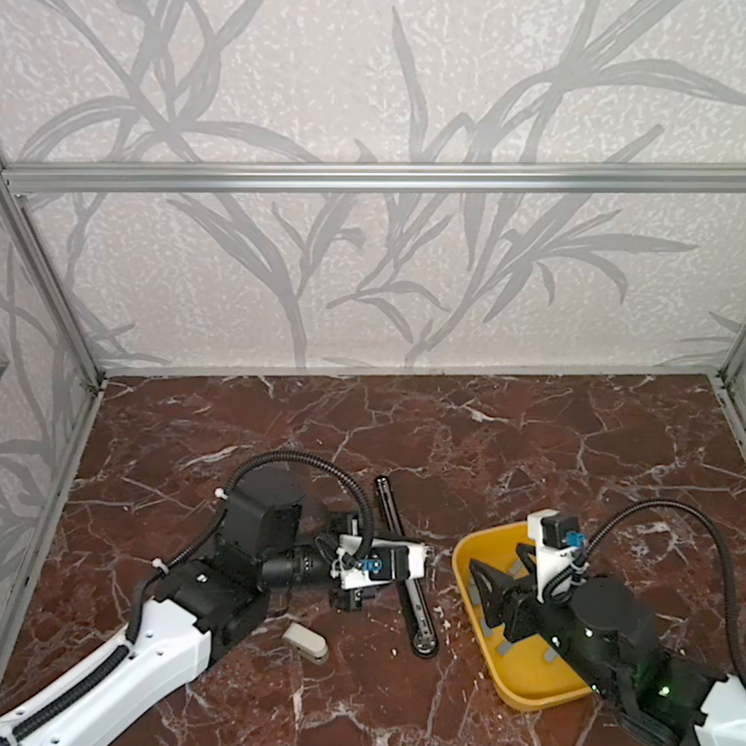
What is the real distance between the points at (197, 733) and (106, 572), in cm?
28.3
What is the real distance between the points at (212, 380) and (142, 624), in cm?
76.1
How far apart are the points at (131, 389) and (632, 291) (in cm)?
90.6
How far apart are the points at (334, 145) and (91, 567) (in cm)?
70.7
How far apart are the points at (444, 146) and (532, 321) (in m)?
0.375
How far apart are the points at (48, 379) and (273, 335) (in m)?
0.388
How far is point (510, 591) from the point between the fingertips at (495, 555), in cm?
9.3
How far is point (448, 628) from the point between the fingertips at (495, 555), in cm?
17.6
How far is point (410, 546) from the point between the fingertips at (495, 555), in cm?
22.1
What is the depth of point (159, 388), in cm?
122.4
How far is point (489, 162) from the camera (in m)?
0.976
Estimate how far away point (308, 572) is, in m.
0.651
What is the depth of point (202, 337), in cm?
121.9
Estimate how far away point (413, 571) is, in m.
0.617
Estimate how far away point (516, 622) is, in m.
0.713
